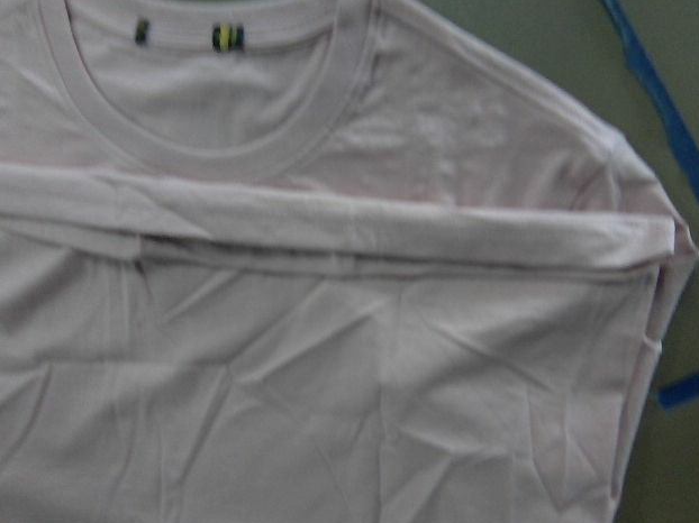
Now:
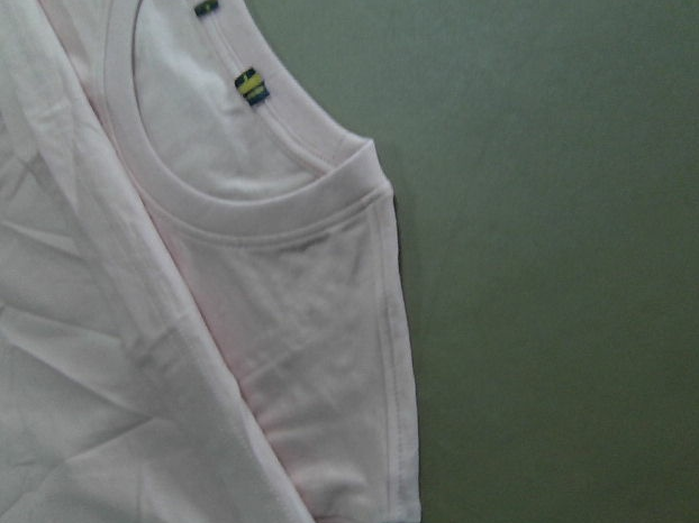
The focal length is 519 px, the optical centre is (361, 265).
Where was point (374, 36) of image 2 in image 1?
out of view
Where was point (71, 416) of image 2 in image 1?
out of view
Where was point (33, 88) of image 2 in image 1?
out of view
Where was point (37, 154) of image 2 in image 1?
out of view
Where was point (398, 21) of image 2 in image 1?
out of view
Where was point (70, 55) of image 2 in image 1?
out of view
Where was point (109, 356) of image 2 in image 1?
out of view
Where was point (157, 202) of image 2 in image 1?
out of view
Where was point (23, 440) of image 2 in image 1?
out of view
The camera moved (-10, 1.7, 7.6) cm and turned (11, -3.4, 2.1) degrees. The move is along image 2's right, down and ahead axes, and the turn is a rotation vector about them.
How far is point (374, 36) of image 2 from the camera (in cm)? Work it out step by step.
Match in image 1: out of view, so can't triangulate
Estimated depth ≈ 22.7 cm
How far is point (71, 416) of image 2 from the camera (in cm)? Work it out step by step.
Match in image 1: out of view, so can't triangulate
Estimated depth ≈ 24.6 cm
